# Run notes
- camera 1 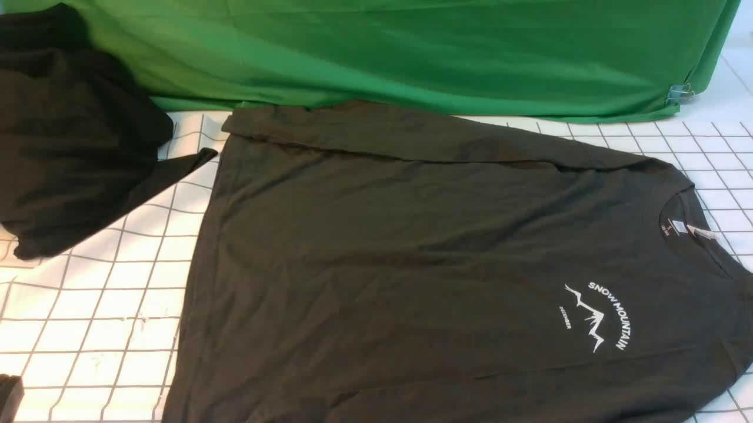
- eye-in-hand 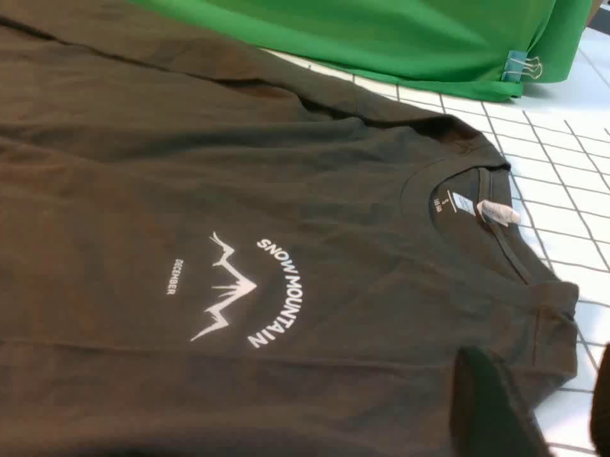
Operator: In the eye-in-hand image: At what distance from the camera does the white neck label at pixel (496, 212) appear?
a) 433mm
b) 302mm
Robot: a
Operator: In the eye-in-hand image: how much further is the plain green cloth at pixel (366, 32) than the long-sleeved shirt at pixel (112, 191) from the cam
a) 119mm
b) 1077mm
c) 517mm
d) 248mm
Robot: d
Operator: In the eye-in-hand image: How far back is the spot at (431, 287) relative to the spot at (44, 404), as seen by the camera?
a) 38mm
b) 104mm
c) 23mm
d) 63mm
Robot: b
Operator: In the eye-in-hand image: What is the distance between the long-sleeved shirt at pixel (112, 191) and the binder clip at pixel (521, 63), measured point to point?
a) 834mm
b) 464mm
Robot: b
